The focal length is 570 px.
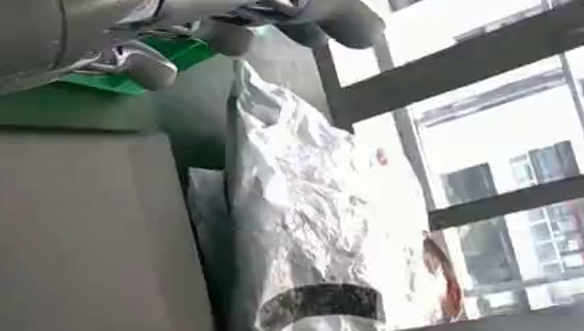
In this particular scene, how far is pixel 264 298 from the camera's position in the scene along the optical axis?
35.2 cm

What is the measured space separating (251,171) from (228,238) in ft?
0.16

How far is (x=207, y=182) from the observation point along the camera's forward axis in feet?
1.32

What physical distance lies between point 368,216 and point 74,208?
243 millimetres

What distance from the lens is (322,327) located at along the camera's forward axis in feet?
1.20

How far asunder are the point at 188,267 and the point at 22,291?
12.2cm

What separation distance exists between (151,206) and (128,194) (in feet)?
0.06

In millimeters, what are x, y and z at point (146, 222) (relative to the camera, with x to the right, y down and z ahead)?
(-82, 32, 315)

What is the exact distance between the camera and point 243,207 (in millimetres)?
382

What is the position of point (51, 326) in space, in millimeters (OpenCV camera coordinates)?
(-104, 69, 236)

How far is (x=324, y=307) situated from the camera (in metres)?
0.37

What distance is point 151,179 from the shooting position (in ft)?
1.08

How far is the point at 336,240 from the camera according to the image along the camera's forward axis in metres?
0.40

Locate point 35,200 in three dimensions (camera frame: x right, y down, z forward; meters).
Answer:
(-0.115, 0.016, 0.247)

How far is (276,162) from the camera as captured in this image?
41.8cm

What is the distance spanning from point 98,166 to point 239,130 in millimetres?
138

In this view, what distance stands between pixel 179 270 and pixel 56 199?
0.10m

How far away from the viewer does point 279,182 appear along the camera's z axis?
407mm
